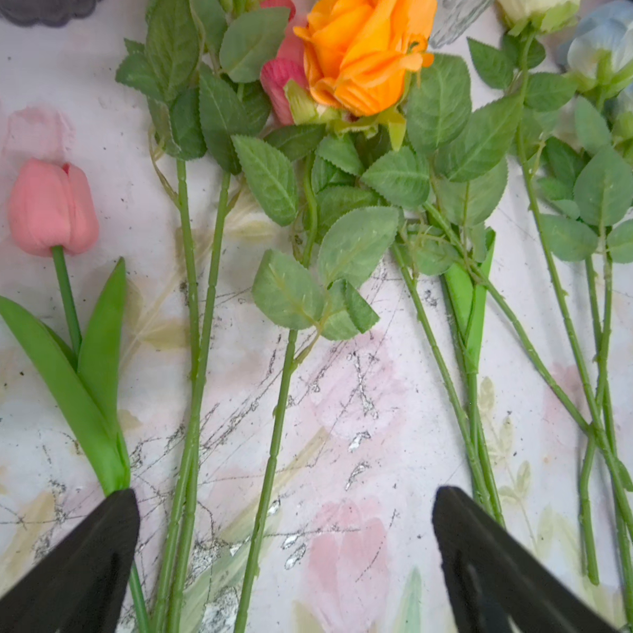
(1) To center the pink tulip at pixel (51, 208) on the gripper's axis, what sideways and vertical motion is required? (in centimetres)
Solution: 10.6 centimetres to the left, then 5.3 centimetres up
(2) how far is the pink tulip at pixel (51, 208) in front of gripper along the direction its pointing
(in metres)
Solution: 0.101 metres
